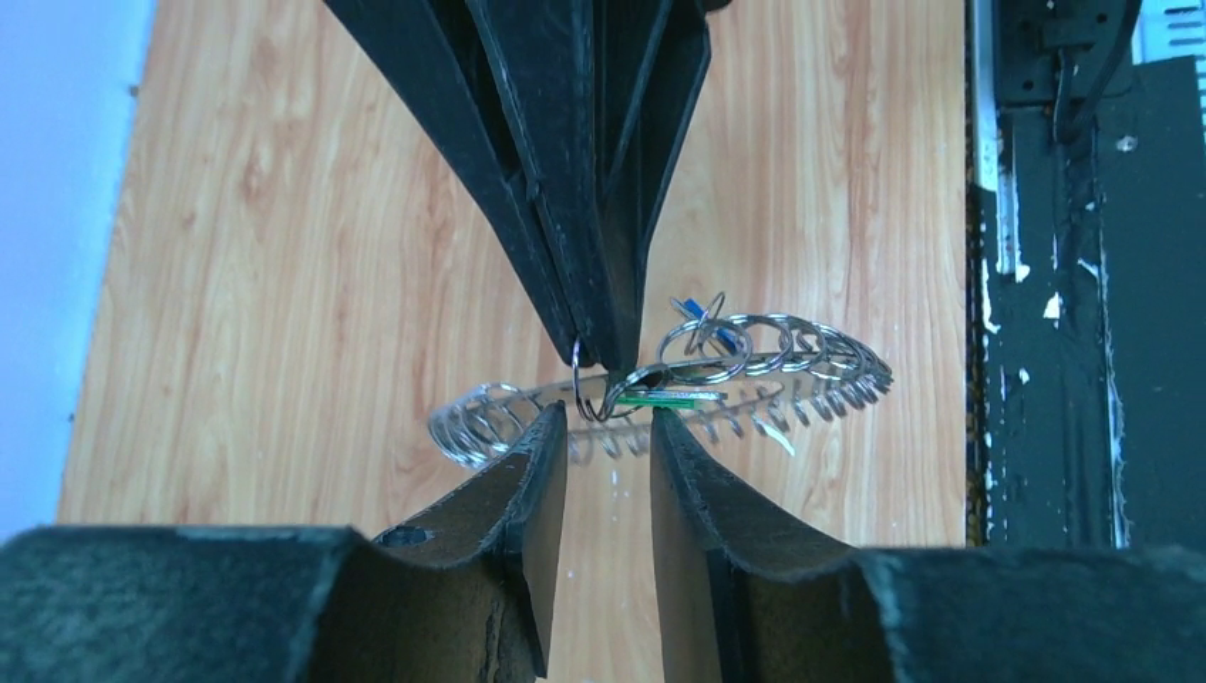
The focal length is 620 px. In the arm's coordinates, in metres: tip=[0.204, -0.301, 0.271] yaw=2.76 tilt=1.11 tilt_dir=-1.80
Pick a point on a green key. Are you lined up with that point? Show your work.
Green key: pixel (670, 401)
Going straight down, the gripper lands at: (726, 450)
Offset right in the picture ≈ 0.015 m (as if seen from straight overhead; perspective puts the point's pixel left of the landing spot)
Offset up in the picture ≈ 0.004 m
Picture right, in the arm's axes = (cos(yaw), sin(yaw)) = (cos(2.76), sin(2.76)) = (-0.928, 0.372)
Picture up, in the arm's axes = (-sin(yaw), cos(yaw)) = (-0.372, -0.928)
Move = offset right × picture right + offset up × picture up = 0.015 × (-0.928, 0.372) + 0.004 × (-0.372, -0.928) = (-0.015, 0.002) m
New position = tip + move = (0.204, -0.301) + (-0.015, 0.002) = (0.189, -0.299) m
Length of the move = √((-0.015)² + 0.002²) = 0.015 m
Lined up (within 0.02 m)? 0.015 < 0.02, so yes
